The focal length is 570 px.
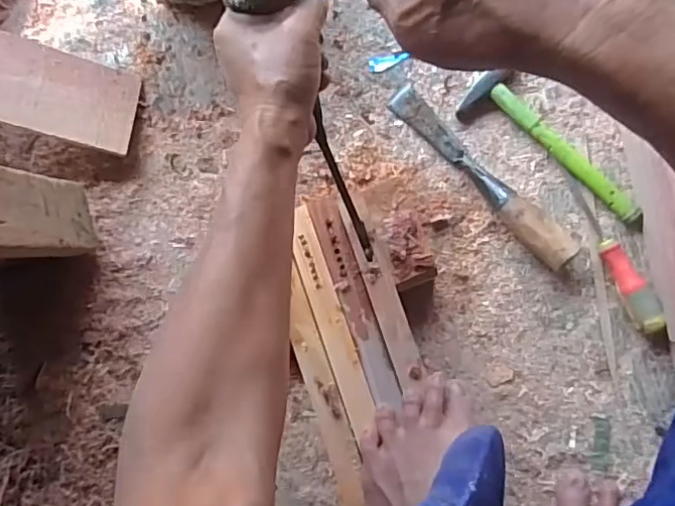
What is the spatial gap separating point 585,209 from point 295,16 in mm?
424

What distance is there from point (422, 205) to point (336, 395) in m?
0.26

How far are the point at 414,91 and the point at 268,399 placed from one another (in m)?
0.48

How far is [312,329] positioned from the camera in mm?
551

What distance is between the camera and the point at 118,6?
0.74 m

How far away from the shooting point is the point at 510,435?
646 millimetres

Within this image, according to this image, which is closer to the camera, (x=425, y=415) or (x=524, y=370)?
(x=425, y=415)

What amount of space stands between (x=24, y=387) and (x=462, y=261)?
0.53 meters

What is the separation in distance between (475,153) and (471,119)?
1.64 inches

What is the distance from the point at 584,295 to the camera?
65.6 centimetres

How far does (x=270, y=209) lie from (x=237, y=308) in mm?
74

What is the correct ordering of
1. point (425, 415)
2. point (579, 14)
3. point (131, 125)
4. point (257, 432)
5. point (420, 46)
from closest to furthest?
point (579, 14) < point (420, 46) < point (257, 432) < point (425, 415) < point (131, 125)

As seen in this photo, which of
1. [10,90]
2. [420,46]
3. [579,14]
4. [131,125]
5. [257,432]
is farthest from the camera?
[131,125]

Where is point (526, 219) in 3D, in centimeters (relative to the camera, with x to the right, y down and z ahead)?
(20.7, -3.7, 63.0)

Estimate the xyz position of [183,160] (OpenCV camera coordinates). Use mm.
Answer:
(-190, -114, 711)

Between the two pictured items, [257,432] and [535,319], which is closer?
[257,432]

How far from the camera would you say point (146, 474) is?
0.28m

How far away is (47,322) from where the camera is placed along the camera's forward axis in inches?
27.05

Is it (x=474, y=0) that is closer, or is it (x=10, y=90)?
(x=474, y=0)

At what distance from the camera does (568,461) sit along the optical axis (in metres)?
0.64

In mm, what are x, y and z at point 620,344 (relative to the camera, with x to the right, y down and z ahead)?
(319, 103, 649)

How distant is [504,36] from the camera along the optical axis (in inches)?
8.07

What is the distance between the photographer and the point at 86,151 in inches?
28.05
